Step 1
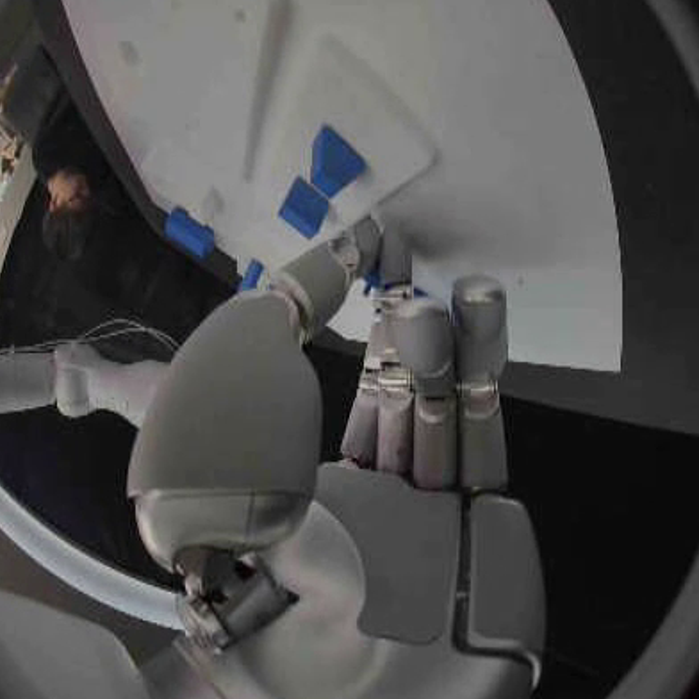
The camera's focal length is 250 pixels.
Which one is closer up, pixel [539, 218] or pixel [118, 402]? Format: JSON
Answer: {"value": "pixel [539, 218]"}
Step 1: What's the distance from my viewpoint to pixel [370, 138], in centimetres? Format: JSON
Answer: {"value_cm": 7.2}
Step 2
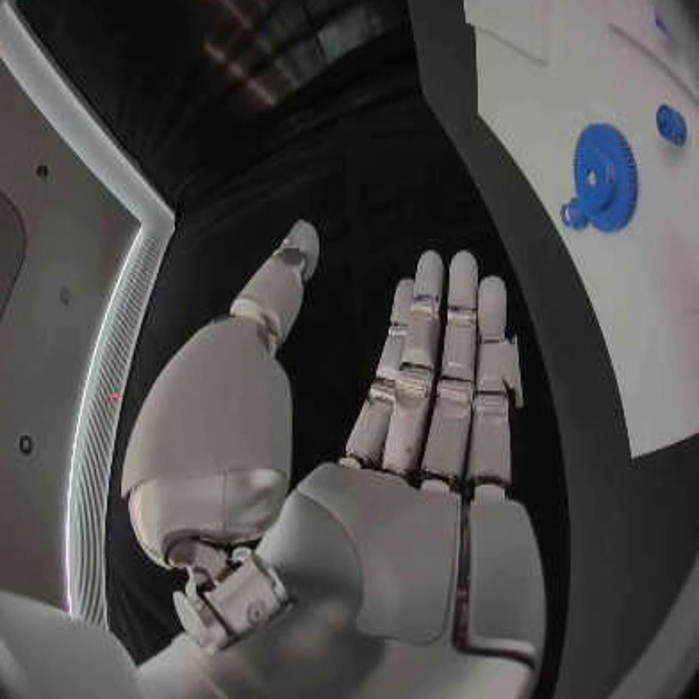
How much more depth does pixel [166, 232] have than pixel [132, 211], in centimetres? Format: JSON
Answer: {"value_cm": 28.5}
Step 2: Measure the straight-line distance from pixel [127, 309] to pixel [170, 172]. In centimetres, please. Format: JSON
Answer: {"value_cm": 84.8}
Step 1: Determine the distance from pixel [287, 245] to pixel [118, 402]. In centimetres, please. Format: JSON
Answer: {"value_cm": 41.6}
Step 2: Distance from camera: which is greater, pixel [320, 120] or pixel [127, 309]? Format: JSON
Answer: {"value": "pixel [127, 309]"}
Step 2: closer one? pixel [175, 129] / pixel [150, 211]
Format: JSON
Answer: {"value": "pixel [175, 129]"}
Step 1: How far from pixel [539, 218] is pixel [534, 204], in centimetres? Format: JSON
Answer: {"value_cm": 0.6}
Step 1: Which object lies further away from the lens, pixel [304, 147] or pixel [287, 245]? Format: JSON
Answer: {"value": "pixel [287, 245]"}
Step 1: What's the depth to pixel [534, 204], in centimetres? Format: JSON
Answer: {"value_cm": 6.7}
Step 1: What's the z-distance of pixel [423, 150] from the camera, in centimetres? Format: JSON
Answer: {"value_cm": 6.8}
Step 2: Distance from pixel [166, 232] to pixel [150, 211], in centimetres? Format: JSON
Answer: {"value_cm": 19.2}
